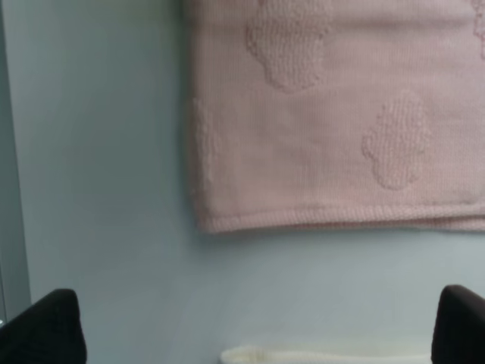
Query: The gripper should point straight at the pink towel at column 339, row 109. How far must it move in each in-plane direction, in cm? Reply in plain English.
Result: Go 4 cm right and 3 cm up.
